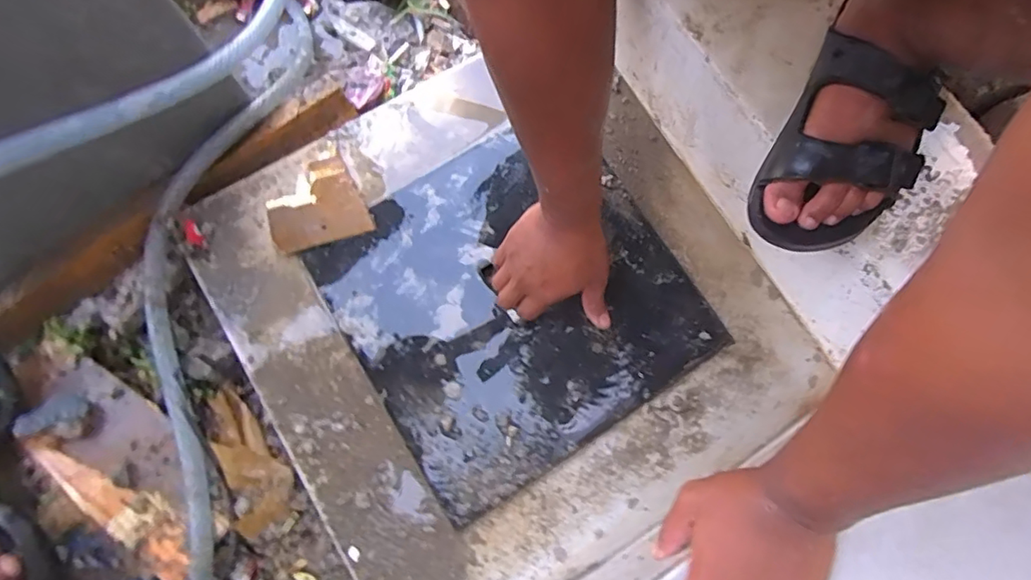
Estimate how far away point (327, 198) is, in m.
0.58
